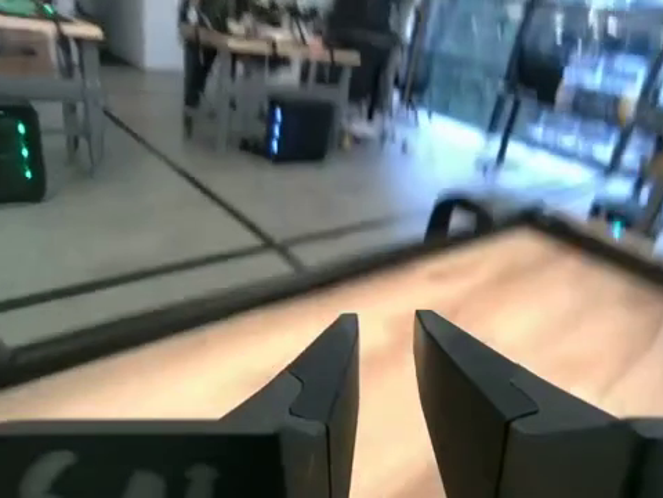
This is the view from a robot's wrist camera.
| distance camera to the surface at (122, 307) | 167.3 cm |
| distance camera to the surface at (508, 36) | 385.0 cm |
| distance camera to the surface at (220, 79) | 337.0 cm |
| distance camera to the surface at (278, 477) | 3.6 cm |
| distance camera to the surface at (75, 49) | 234.1 cm |
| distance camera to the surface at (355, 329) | 9.3 cm |
